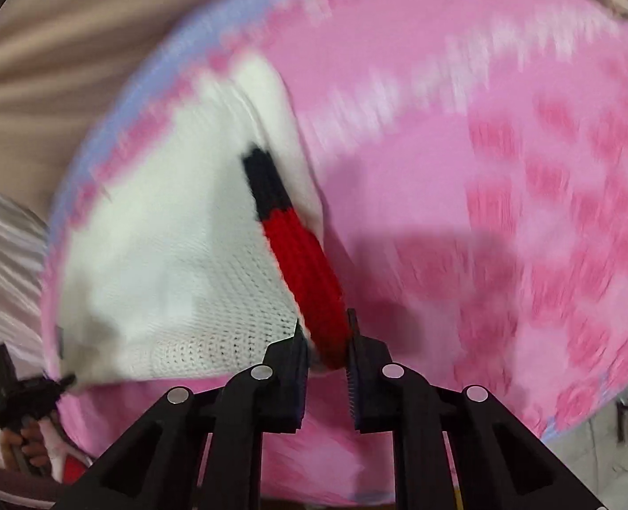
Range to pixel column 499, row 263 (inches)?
4.8 in
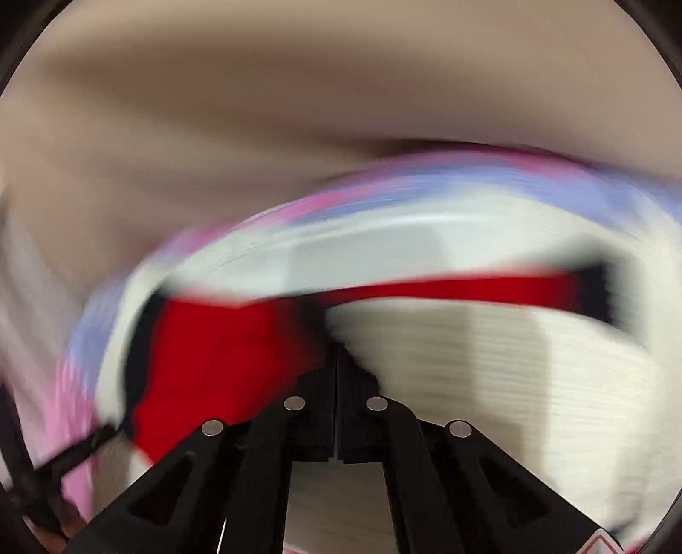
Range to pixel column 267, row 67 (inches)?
5.4 in
